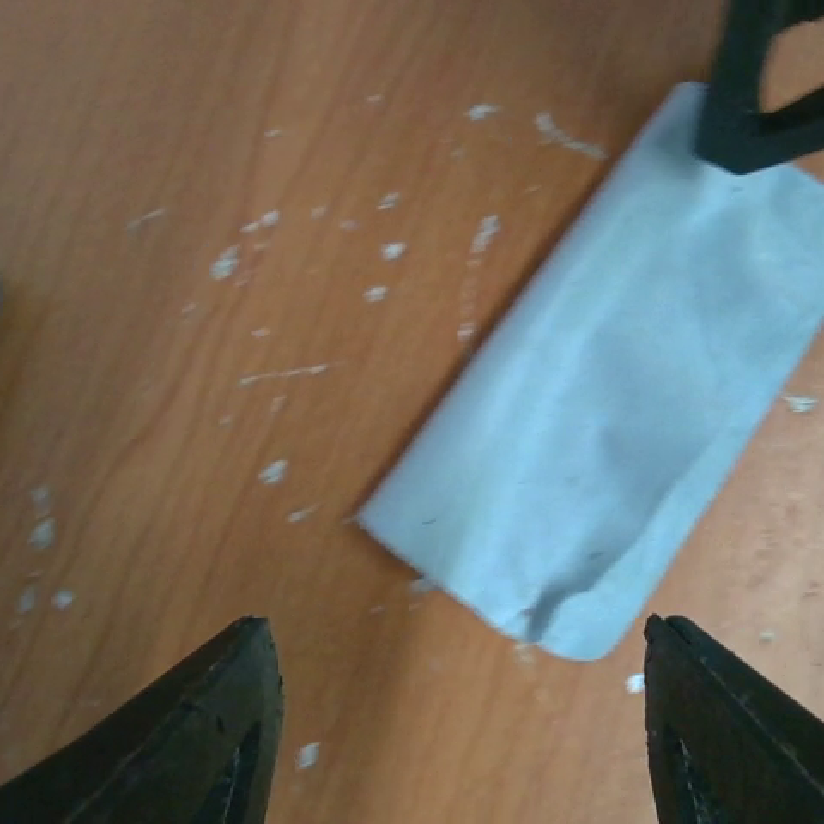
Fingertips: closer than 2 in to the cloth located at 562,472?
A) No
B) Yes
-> A) No
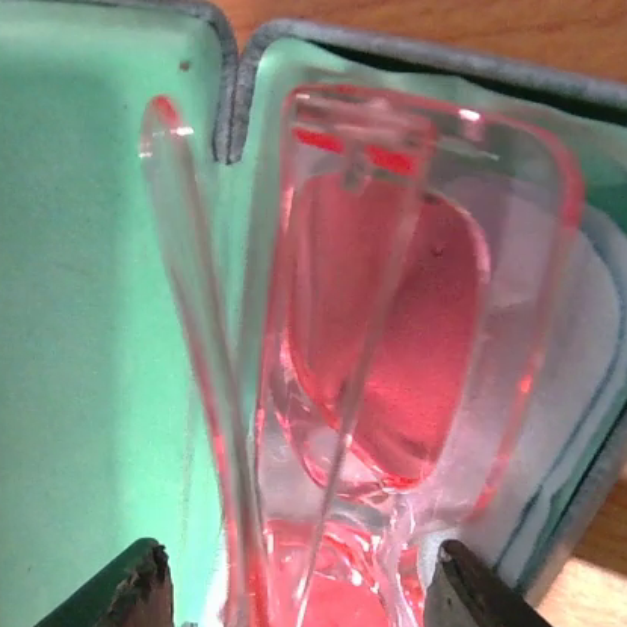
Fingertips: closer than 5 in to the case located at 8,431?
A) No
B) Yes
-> B) Yes
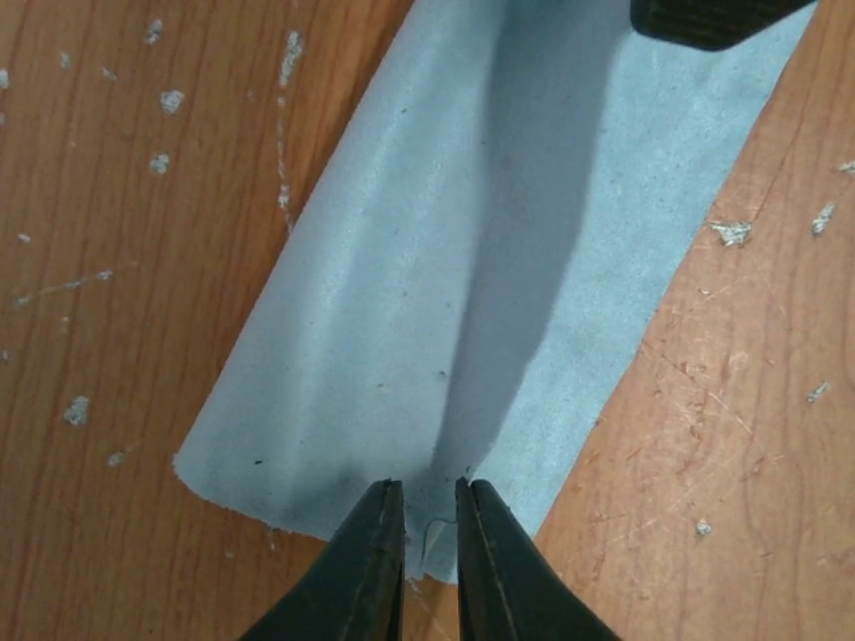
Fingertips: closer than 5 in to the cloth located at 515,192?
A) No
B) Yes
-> B) Yes
